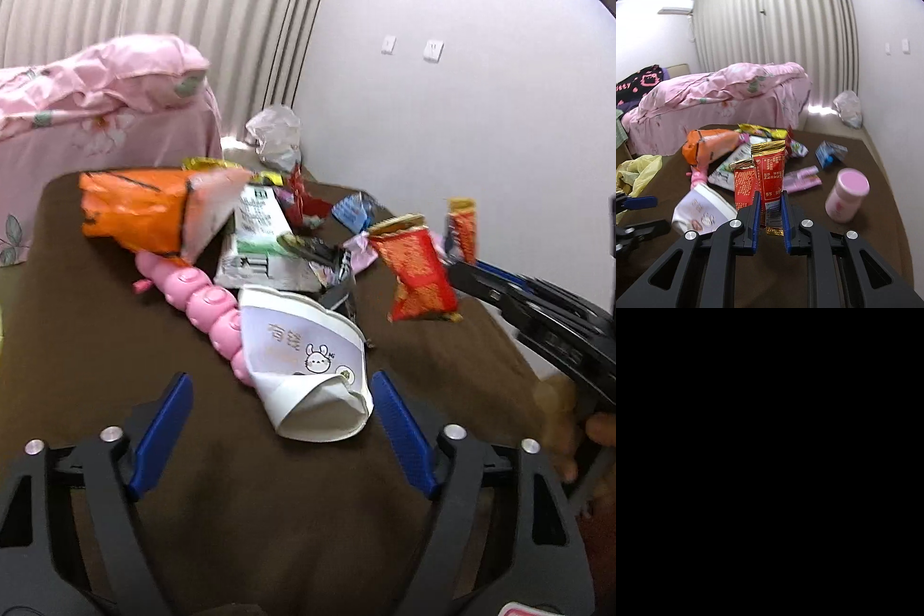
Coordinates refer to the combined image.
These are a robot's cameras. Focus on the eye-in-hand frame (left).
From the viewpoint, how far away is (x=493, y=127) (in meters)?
0.583

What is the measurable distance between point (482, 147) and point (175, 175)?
842 millimetres

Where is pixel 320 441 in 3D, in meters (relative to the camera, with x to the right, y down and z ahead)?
(0.009, 0.080, 0.162)

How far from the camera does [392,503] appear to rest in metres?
0.143

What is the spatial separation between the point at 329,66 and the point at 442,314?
1.814 m

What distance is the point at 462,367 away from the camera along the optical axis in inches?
10.26

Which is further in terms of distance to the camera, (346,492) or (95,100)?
(95,100)

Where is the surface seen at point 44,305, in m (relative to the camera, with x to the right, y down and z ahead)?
(-0.185, -0.001, 0.142)

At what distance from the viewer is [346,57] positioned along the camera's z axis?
3.721ft

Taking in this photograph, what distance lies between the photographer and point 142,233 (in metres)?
0.162

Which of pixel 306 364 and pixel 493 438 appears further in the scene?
pixel 493 438

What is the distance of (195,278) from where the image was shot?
0.183 meters

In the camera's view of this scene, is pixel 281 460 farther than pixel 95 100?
No

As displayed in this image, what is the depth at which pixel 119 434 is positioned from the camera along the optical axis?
0.062 m

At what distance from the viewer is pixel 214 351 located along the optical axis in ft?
0.582

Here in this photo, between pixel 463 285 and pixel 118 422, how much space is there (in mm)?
215

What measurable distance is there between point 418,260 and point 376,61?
52.85 inches
